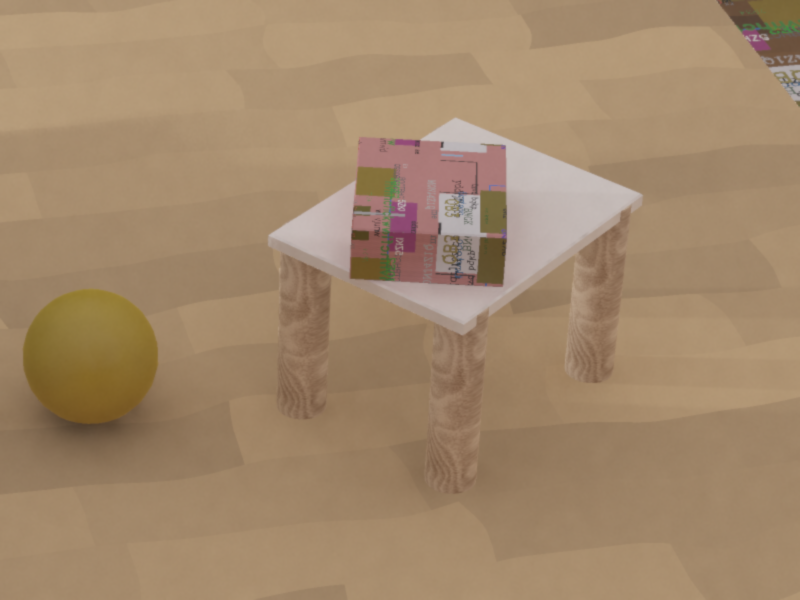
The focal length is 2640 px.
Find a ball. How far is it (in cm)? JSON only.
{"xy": [90, 356], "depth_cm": 126.8}
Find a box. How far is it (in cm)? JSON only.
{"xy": [429, 212], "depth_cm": 123.9}
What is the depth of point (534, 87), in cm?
162.1
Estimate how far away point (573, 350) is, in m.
1.355
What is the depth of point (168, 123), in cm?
156.3
